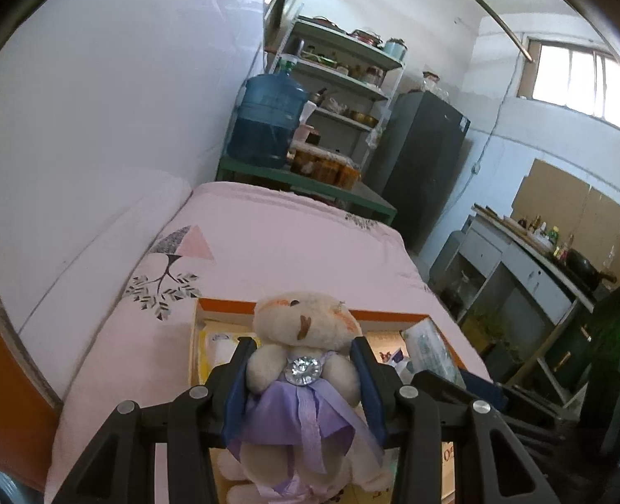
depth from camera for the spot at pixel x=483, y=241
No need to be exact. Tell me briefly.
Its depth is about 1.23 meters.
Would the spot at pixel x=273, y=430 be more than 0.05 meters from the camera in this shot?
Yes.
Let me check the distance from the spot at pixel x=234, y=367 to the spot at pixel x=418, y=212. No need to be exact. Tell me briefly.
About 2.40 meters.
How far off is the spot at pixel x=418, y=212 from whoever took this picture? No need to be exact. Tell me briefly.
It's 2.21 meters away.
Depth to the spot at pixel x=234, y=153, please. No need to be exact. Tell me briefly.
I'd estimate 0.97 meters.
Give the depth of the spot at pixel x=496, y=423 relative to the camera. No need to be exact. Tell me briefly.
Close to 0.05 meters.
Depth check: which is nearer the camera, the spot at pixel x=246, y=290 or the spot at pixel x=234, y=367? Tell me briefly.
The nearer one is the spot at pixel x=234, y=367.
